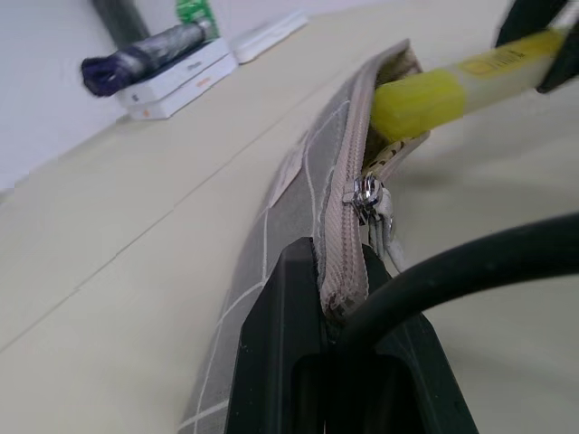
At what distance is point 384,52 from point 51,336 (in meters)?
0.254

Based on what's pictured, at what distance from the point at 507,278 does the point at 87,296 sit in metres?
0.267

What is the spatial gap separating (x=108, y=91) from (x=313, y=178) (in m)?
0.464

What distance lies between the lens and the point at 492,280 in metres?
0.047

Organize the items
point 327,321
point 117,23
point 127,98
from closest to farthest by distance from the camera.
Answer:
point 327,321
point 127,98
point 117,23

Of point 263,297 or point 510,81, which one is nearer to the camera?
point 263,297

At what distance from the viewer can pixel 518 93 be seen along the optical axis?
0.163 m

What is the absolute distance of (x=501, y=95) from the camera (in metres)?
0.158

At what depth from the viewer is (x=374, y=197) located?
0.264 feet

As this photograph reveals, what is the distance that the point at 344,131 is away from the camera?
0.389ft

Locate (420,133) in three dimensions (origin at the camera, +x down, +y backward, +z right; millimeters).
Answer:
(-36, -150, 56)

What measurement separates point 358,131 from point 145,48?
0.496 meters

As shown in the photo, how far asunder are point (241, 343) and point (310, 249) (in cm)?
2.6

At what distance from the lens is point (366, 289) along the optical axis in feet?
0.217

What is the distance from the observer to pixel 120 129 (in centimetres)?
56.0

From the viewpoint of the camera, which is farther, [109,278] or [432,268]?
[109,278]

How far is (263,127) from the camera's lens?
36.6 centimetres

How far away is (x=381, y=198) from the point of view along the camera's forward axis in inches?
3.24

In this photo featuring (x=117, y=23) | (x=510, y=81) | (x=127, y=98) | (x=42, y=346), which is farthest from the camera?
(x=117, y=23)

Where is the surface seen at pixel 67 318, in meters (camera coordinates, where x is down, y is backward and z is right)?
(0.067, -0.234, -0.147)

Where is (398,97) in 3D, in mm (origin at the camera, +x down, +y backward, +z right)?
(-50, -145, 45)

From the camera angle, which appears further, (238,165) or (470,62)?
(238,165)
